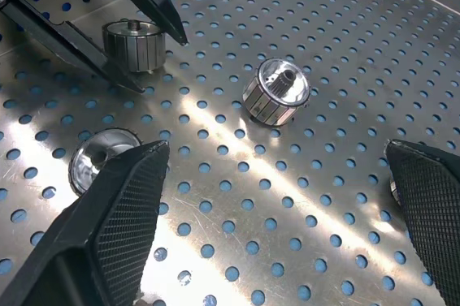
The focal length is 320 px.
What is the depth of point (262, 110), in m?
0.22
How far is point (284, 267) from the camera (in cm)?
18.1
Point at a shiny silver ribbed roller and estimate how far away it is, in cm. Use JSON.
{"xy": [278, 90], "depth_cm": 20.8}
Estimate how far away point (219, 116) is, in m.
0.23
